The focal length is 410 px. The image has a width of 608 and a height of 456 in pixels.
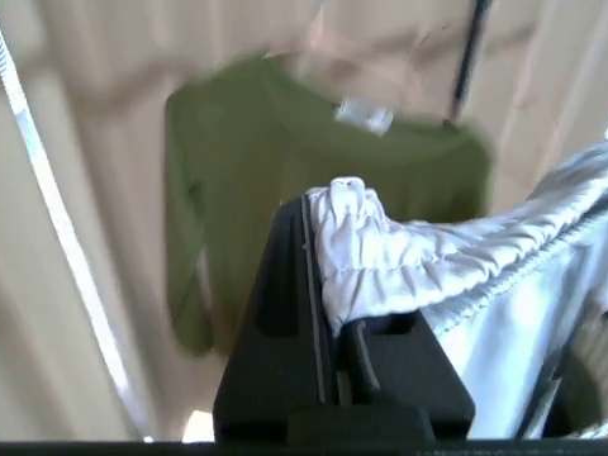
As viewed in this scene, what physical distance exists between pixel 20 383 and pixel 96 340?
7.79 inches

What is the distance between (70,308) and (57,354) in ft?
0.448

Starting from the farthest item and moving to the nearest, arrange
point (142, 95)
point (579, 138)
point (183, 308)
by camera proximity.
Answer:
point (579, 138)
point (183, 308)
point (142, 95)

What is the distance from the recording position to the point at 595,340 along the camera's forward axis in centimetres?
99.8

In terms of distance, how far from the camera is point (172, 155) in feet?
1.988

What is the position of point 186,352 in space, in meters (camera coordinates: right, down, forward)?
(-0.243, 0.259, 0.855)

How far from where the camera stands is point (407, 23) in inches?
28.12

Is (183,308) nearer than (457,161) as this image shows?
No

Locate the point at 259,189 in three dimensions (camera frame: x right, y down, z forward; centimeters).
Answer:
(-6.3, -5.4, 58.2)

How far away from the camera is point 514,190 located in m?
1.147

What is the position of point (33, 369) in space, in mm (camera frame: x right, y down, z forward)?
(-520, 272, 778)

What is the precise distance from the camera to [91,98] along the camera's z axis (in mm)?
580

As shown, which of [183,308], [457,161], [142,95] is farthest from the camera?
[183,308]

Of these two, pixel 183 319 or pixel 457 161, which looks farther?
pixel 183 319

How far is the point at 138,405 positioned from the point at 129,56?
0.693 m

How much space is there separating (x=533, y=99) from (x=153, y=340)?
992mm

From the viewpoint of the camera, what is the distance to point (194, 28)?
1.862 feet

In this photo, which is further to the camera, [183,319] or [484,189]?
[183,319]

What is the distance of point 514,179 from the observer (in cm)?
111.6

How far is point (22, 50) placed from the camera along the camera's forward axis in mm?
449

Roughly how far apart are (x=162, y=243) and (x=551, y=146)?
1003 mm

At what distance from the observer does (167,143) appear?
59.9 cm

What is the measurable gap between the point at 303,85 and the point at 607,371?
90.7cm
